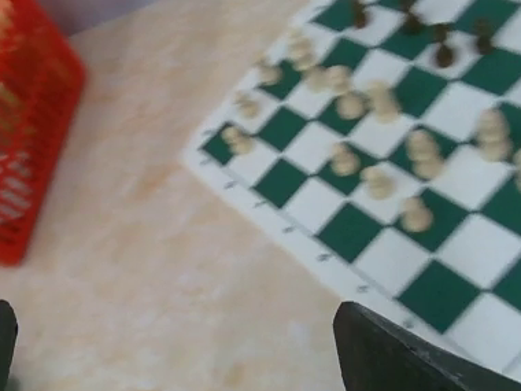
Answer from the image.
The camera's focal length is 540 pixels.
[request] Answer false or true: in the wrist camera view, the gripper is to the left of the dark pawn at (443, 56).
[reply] True
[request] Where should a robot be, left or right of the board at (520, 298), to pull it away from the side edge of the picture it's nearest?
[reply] Left
